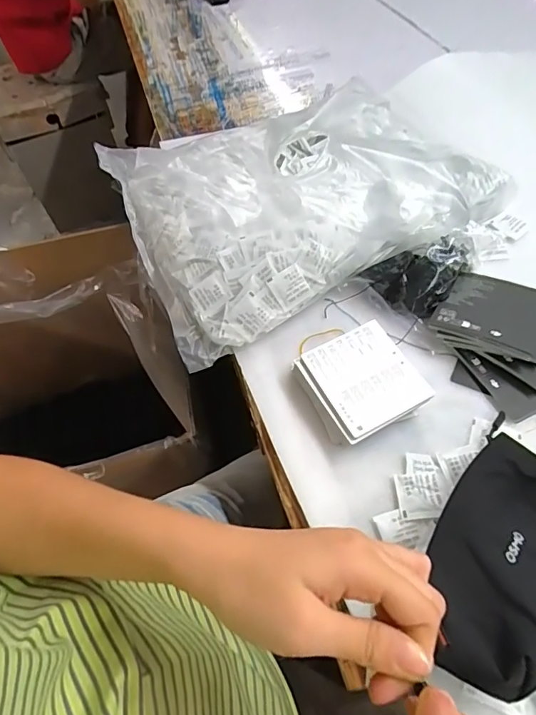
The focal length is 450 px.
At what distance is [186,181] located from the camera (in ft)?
1.83

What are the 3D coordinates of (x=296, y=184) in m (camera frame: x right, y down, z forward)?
(0.035, -0.210, 0.532)

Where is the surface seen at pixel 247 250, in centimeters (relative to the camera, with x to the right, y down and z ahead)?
(-2.3, -12.1, 50.2)

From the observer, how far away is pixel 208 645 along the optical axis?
34.6 centimetres

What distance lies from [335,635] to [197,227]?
446 mm

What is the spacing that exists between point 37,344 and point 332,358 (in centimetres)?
87.4

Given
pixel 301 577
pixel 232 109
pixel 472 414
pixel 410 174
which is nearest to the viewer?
pixel 301 577

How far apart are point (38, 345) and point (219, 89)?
70.6 cm

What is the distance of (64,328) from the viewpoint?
105.8 cm

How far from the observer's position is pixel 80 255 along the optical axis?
92.8cm

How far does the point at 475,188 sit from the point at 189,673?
582 mm

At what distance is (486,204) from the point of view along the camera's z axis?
56.3 centimetres

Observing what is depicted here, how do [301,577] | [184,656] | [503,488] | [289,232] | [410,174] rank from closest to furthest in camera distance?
[301,577] → [184,656] → [503,488] → [289,232] → [410,174]

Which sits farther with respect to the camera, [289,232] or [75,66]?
[75,66]

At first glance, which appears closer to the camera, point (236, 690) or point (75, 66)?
point (236, 690)

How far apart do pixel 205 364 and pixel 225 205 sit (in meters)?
0.20

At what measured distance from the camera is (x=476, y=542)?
329 millimetres

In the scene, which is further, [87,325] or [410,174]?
[87,325]

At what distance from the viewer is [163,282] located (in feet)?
1.80

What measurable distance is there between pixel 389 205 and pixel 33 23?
5.636ft

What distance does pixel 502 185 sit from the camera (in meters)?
0.57

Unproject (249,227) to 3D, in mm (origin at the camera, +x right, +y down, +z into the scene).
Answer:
(-21, -151, 512)

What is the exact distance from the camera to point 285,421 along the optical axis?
460 millimetres
